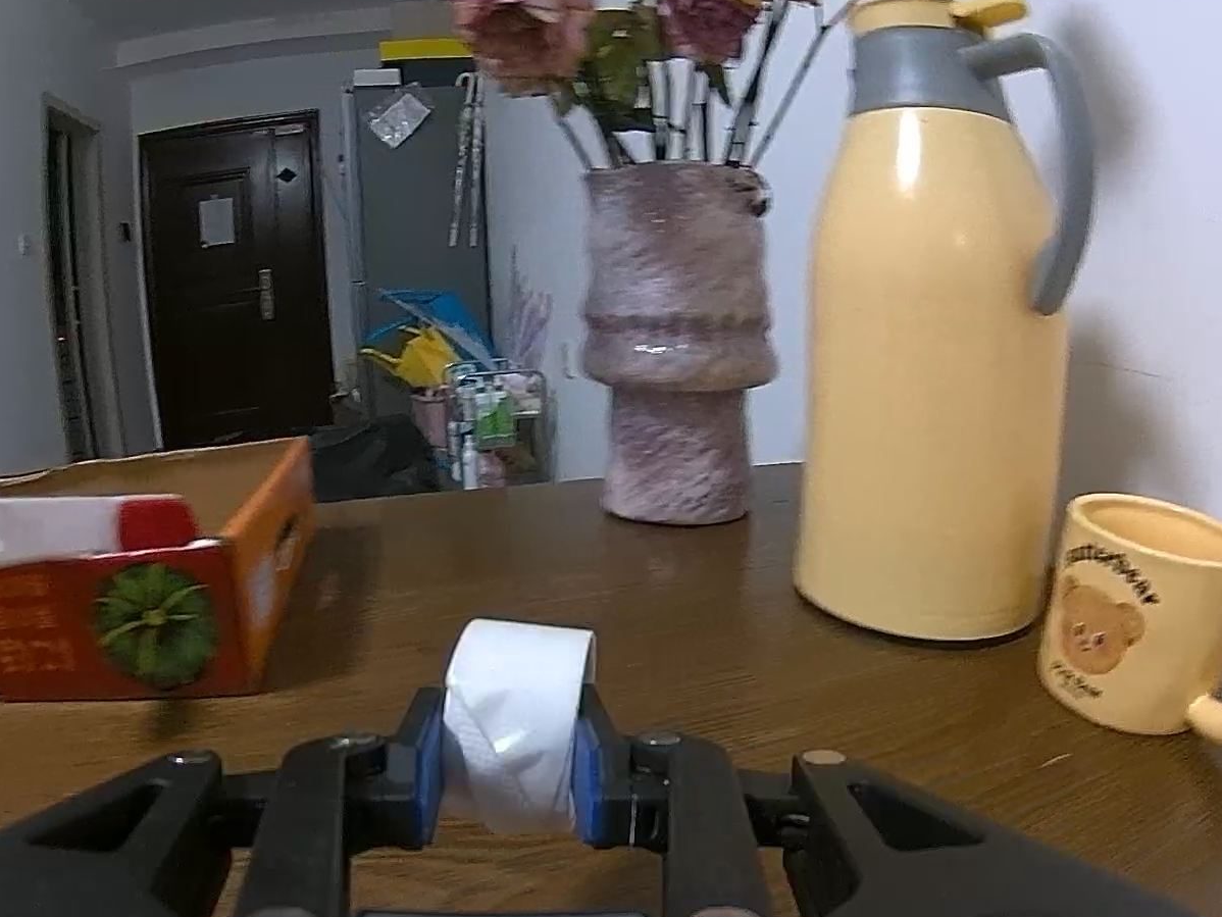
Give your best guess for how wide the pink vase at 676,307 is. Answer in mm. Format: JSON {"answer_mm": 125}
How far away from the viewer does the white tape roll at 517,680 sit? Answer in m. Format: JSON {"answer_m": 0.130}
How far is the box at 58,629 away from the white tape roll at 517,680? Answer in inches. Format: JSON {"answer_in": 10.1}
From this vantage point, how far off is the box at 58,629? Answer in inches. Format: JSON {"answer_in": 11.5}
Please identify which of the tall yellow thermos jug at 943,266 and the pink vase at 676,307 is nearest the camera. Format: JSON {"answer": "tall yellow thermos jug"}
